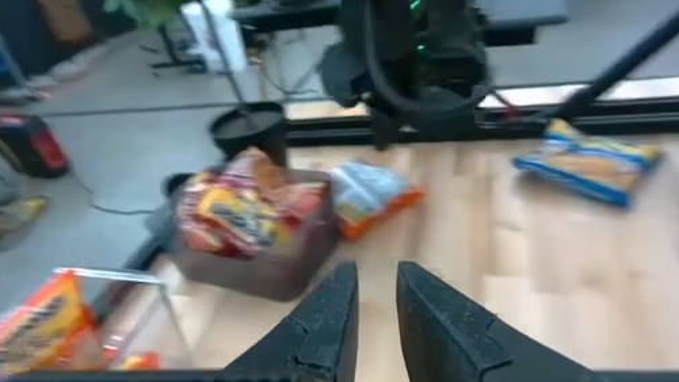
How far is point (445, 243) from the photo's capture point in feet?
1.617

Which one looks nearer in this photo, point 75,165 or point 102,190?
point 102,190

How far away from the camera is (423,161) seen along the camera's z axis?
644 millimetres

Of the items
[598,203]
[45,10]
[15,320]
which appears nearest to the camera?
[15,320]

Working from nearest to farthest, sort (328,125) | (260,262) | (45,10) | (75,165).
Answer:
(260,262), (328,125), (75,165), (45,10)

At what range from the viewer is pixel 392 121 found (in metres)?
0.472

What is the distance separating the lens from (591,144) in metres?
0.543

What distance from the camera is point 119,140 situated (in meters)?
3.315

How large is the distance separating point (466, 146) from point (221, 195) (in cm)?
37.1

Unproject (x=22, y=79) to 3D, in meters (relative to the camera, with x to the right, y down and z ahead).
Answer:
(-3.331, -1.174, 4.584)

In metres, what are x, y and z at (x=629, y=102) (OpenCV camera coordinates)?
(0.420, -0.129, 0.637)

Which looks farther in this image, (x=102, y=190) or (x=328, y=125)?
(x=102, y=190)

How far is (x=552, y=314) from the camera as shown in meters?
0.389

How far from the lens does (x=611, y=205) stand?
49.1cm

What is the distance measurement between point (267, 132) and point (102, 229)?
2063 mm

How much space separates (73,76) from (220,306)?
5.677m

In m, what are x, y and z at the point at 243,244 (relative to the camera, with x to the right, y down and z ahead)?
(-0.099, 0.055, 0.451)

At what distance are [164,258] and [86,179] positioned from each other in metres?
2.704

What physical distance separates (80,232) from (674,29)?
256.4 centimetres

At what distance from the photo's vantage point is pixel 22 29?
4.661m

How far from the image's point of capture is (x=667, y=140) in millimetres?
574

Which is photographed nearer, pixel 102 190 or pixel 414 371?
pixel 414 371

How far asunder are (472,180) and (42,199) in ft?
9.534
